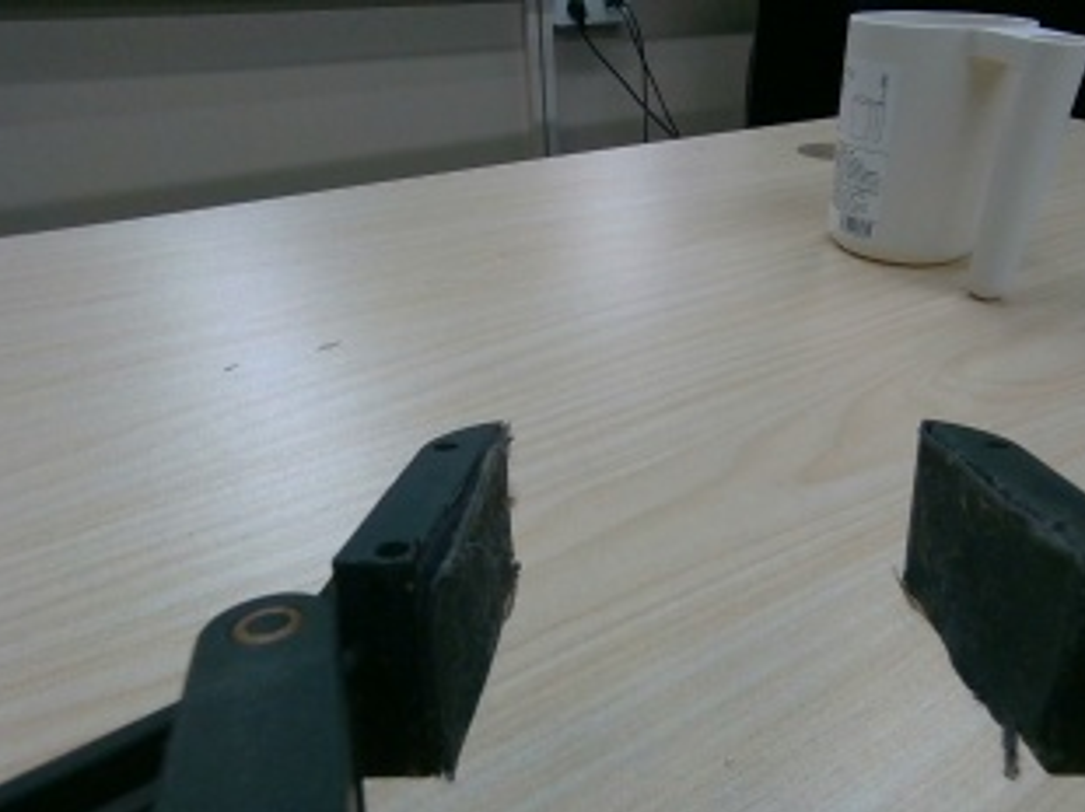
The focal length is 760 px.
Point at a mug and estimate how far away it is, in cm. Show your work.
Pixel: (925, 141)
Edges: (841, 109), (1052, 172)
Apparent span = √((1052 - 841)² + (172 - 109)²) = 220 px
Physical span ≈ 9.3 cm
Distance from the camera = focal length · physical span / apparent span = 760 · 9.3 / 220 = 32.1 cm
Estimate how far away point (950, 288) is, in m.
0.326
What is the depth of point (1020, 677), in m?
0.077
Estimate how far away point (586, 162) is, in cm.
49.7
